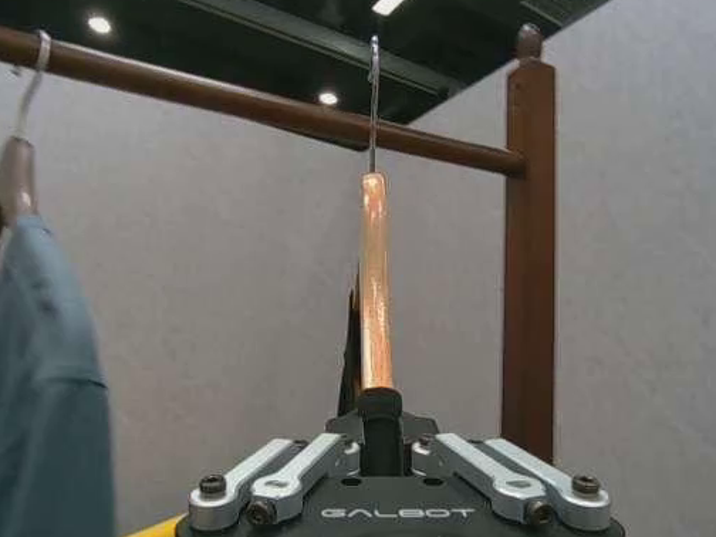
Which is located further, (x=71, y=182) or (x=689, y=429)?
(x=71, y=182)

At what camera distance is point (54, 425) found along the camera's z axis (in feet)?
0.64

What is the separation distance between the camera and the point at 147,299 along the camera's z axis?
4.048ft

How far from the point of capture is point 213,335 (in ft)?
4.28

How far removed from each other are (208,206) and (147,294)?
25.1 centimetres

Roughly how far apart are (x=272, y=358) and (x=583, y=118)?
2.837ft

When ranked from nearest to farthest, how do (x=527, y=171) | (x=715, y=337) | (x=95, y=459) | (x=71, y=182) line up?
1. (x=95, y=459)
2. (x=527, y=171)
3. (x=715, y=337)
4. (x=71, y=182)

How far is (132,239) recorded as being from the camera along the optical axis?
1.23 m

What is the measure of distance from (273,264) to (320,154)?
0.32m

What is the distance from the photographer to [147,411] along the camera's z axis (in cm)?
120.7

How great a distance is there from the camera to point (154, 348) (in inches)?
48.44

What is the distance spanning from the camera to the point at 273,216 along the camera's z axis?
140.2 cm

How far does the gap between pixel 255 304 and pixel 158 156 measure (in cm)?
40.6

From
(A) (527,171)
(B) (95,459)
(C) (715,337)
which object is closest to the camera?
(B) (95,459)

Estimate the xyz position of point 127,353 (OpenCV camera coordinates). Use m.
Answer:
(-0.503, 0.185, 1.198)

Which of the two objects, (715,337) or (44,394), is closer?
(44,394)

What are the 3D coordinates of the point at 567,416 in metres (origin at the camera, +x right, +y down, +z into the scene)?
(0.348, 0.247, 0.913)

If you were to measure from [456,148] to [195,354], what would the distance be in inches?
38.27

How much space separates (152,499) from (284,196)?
2.538ft

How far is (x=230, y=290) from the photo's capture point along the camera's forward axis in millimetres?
1330

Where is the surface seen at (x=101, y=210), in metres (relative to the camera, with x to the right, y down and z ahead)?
(-0.557, -0.124, 1.210)

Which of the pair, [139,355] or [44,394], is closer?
[44,394]

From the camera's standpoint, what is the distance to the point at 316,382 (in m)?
1.42
